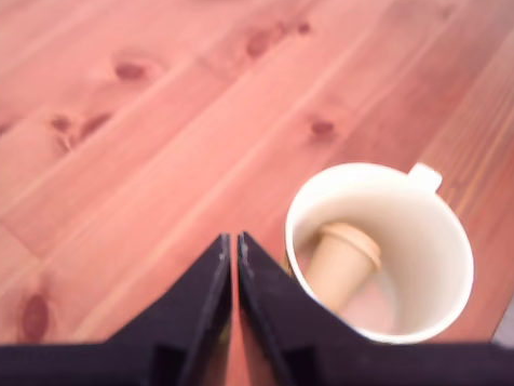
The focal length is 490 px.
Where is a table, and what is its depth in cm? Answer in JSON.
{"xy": [134, 93], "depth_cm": 37.0}
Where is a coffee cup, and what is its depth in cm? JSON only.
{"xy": [381, 250], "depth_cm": 27.9}
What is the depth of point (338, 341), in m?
0.074
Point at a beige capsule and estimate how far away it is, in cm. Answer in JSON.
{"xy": [339, 266], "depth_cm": 26.0}
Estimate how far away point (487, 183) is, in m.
0.331
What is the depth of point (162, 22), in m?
0.413
